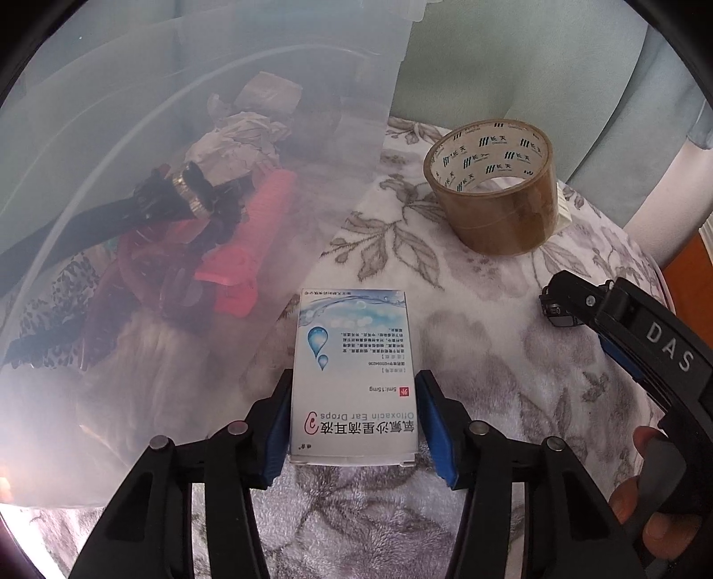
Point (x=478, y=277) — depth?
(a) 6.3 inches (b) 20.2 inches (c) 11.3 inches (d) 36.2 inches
(a)
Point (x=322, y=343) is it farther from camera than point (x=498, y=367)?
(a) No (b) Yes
(a)
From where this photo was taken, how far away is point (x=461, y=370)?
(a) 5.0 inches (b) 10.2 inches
(a)
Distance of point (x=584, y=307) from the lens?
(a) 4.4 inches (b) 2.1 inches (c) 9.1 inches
(a)
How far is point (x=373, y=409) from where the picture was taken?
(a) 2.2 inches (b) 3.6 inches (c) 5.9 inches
(b)
